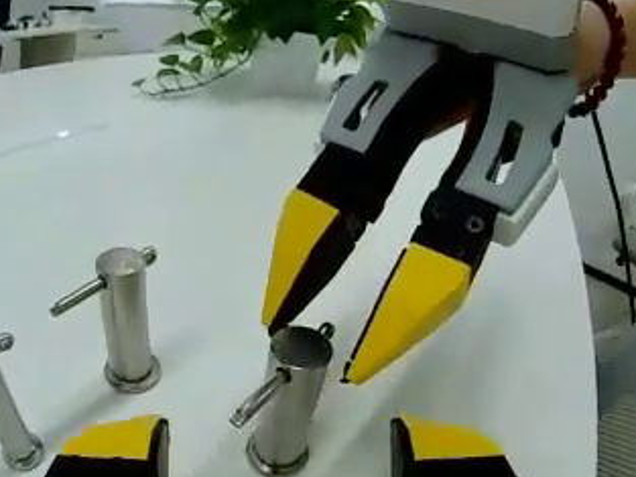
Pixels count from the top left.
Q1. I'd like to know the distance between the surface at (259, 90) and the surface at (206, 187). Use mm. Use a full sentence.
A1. The real-world distance between the surface at (259, 90) and the surface at (206, 187) is approximately 482 millimetres.

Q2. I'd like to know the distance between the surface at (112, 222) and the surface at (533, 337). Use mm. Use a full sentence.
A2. The real-world distance between the surface at (112, 222) and the surface at (533, 337) is approximately 309 millimetres.

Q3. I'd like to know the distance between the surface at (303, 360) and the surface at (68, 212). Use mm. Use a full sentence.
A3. The real-world distance between the surface at (303, 360) and the surface at (68, 212) is approximately 259 millimetres.

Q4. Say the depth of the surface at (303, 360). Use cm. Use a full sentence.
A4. The range from the camera to the surface at (303, 360) is 12.3 centimetres.

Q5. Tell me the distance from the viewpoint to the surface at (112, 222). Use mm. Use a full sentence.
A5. From where the picture was taken, the surface at (112, 222) is about 293 millimetres away.

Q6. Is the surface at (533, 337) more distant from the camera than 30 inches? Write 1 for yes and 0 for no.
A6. 0

